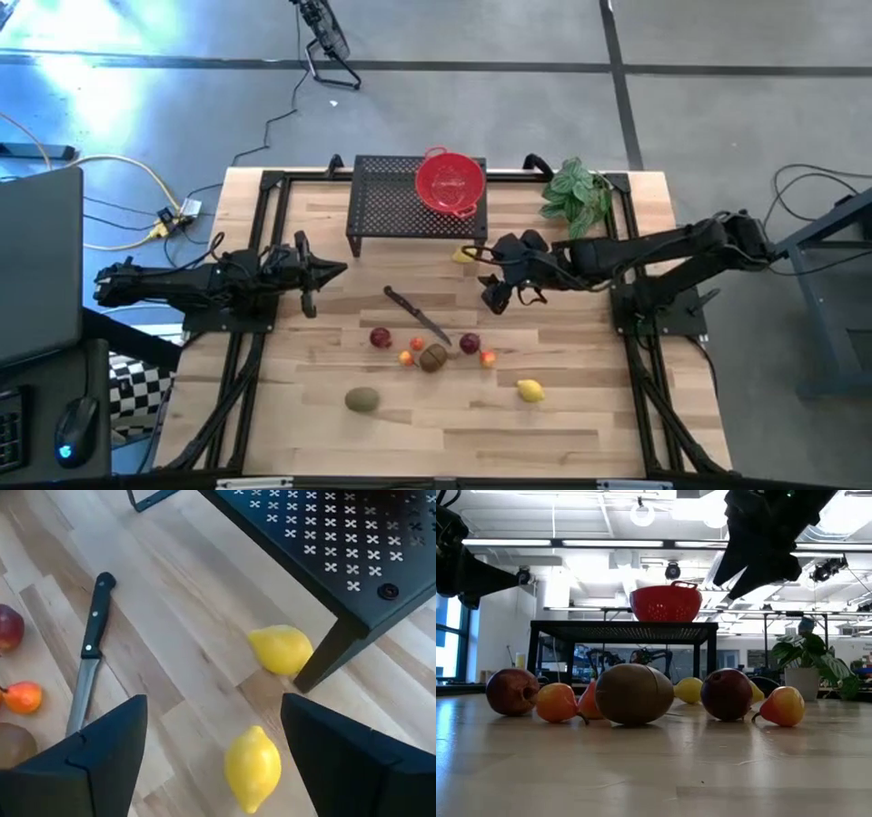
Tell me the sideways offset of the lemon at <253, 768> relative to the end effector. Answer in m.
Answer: 0.034 m to the right.
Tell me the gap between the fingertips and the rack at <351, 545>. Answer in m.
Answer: ~0.126 m.
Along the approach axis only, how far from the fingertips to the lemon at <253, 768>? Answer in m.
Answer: ~0.080 m.
